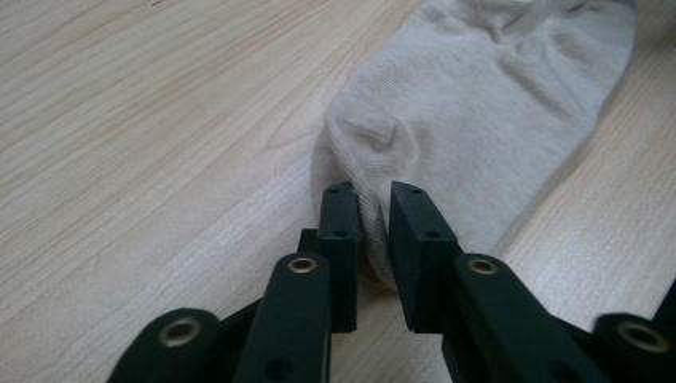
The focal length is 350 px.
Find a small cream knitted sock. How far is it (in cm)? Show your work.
Location: (463, 114)
Edges: (382, 48), (551, 176)
Apparent span = sqrt((551 - 382)^2 + (176 - 48)^2) = 212 px
Physical span ≈ 7.9 cm
Distance = focal length * physical span / apparent span = 350 * 7.9 / 212 = 13.0 cm
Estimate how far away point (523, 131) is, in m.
0.125
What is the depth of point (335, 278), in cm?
7.5
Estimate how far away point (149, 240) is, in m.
0.125
